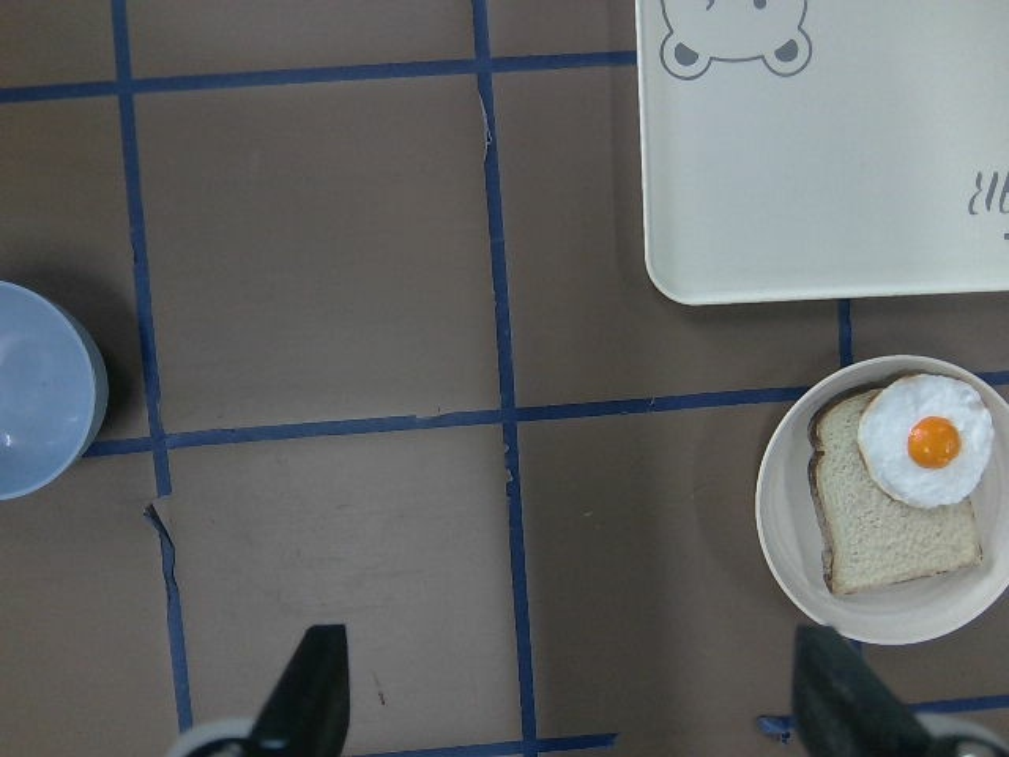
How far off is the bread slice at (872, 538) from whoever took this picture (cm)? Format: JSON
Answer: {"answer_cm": 50.2}
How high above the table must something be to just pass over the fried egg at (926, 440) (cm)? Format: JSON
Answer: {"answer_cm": 3.3}
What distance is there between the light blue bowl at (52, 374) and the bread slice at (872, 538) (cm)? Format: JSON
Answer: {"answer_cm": 56.8}
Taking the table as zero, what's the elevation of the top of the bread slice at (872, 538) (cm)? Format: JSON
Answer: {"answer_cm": 2.1}
